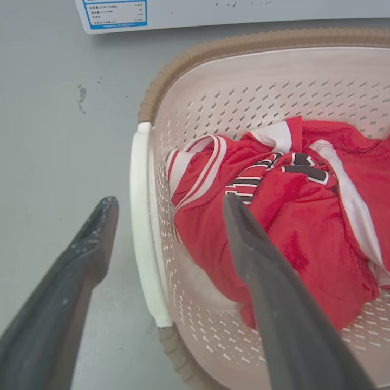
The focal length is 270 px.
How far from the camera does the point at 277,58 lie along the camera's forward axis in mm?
213

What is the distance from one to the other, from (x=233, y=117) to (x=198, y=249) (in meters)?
0.144

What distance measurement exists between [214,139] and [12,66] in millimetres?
306

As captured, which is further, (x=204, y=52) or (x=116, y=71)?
(x=116, y=71)

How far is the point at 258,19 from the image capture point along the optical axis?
1.143ft

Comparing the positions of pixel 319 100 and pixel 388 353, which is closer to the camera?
pixel 388 353

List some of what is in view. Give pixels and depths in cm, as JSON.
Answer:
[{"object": "garment", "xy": [319, 216], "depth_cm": 25.6}]

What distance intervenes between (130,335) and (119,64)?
0.349m

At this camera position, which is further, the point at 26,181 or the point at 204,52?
the point at 26,181

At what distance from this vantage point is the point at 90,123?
33.9 cm

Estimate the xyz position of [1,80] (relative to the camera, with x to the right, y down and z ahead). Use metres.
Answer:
(-0.270, -0.160, 0.340)

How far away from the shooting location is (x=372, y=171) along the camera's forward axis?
11.31 inches

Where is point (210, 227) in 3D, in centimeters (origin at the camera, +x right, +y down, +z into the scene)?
(1.5, 3.2, 26.9)

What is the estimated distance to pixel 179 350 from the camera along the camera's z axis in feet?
0.507

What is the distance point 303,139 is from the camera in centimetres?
31.7

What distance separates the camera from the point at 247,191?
0.875 feet

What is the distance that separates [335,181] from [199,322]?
0.606 feet

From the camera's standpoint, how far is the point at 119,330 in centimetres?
30.3
